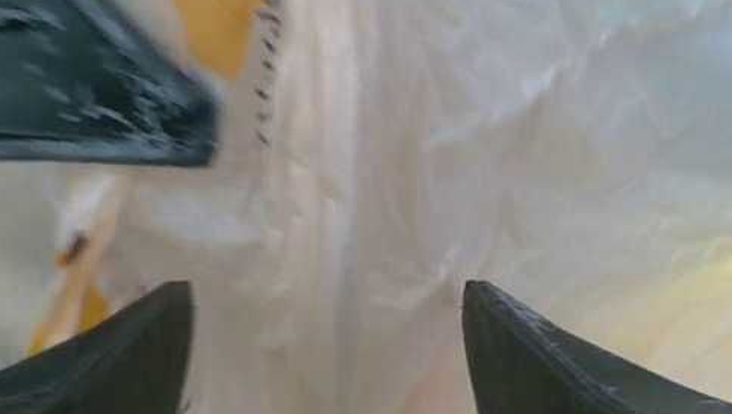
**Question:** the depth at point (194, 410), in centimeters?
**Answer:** 30.6 cm

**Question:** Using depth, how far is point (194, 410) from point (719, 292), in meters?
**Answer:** 0.235 m

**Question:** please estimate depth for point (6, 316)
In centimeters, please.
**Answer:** 32.1 cm

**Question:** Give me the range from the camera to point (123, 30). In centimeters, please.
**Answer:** 10.8 cm

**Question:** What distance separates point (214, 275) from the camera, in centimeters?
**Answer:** 30.1 cm

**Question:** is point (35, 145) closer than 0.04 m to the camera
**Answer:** no

